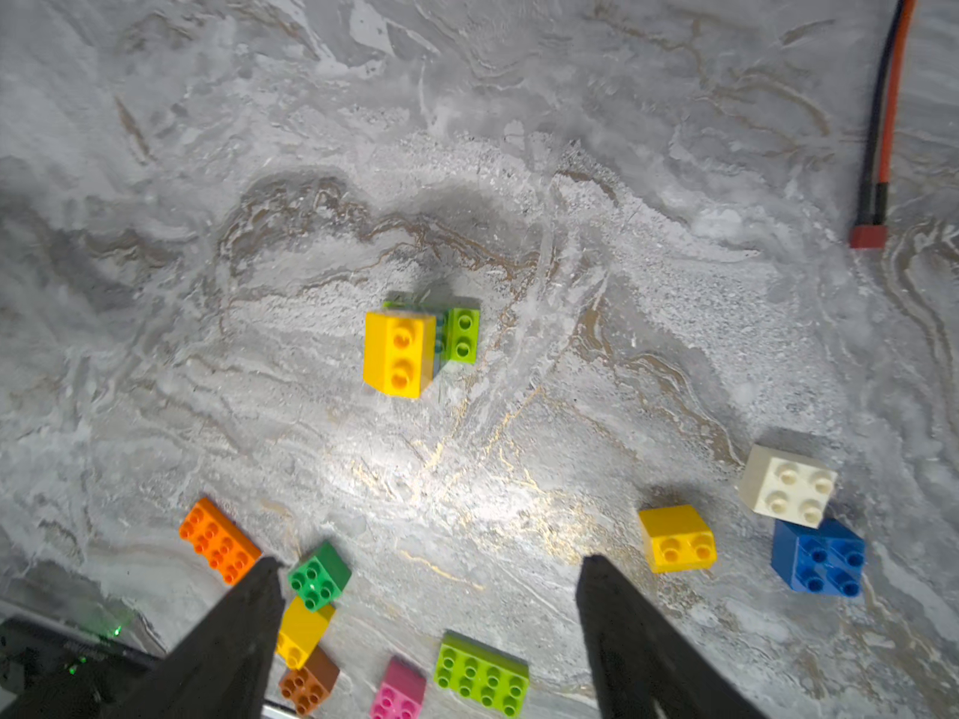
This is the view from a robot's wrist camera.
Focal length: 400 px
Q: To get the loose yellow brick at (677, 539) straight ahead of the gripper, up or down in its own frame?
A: Down.
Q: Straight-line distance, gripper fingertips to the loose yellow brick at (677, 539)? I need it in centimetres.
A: About 19.7 cm.
